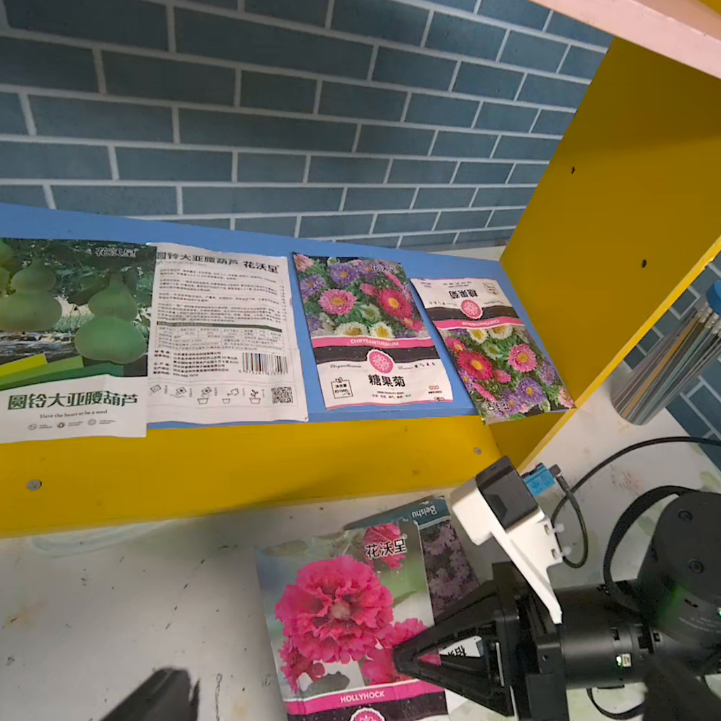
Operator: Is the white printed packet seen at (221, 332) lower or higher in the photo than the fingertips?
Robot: higher
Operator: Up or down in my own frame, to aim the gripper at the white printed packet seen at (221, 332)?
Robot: down
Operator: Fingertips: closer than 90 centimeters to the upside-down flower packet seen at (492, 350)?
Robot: yes
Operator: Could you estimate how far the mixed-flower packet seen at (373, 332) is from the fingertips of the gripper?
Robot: 34.5 centimeters
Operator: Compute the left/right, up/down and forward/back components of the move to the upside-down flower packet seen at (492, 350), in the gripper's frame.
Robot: 7.6 centimeters right, then 7.9 centimeters down, then 37.6 centimeters forward
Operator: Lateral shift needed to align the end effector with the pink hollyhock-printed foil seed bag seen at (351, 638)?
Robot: 4.4 centimeters left
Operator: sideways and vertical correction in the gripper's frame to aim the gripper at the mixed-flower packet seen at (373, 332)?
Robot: 3.8 centimeters left, then 4.9 centimeters down
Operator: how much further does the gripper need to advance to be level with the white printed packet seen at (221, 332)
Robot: 28.2 centimeters
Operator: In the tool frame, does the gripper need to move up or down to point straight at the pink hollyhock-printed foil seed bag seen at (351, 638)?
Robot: down
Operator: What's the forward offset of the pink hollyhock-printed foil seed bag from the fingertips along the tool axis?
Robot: 15.7 centimeters
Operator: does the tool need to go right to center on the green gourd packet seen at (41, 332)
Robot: no
